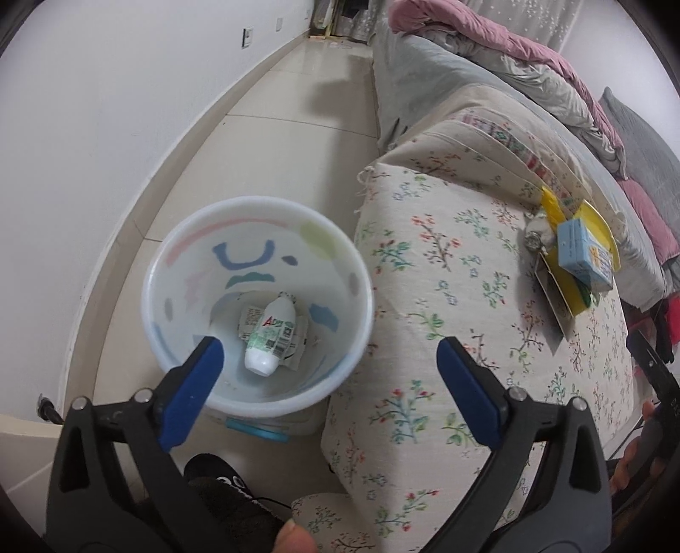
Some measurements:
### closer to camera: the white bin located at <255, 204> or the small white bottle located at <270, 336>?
white bin

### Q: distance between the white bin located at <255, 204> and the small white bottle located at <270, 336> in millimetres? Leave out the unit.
169

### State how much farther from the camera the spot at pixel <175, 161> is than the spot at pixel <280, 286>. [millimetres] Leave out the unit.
222

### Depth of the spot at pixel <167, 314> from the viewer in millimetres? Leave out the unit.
193

